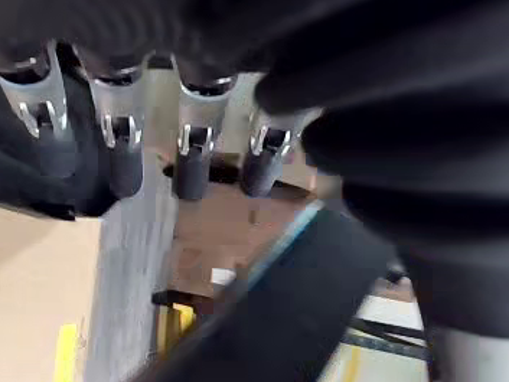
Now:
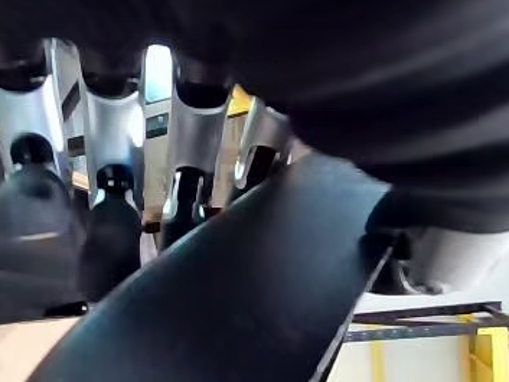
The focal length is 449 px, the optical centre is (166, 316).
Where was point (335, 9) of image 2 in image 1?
on the gripper
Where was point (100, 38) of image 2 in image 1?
on the gripper
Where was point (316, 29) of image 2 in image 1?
on the gripper
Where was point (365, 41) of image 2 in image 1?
on the gripper
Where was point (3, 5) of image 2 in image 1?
on the gripper
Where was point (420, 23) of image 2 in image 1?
on the gripper
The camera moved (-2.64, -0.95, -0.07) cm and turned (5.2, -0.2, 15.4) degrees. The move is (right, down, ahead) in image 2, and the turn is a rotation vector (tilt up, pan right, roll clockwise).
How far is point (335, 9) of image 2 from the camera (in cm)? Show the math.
In image 1: it moves with the camera, so can't triangulate
Depth ≈ 4.8 cm
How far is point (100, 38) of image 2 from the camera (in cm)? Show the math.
In image 1: it moves with the camera, so can't triangulate
Depth ≈ 7.3 cm
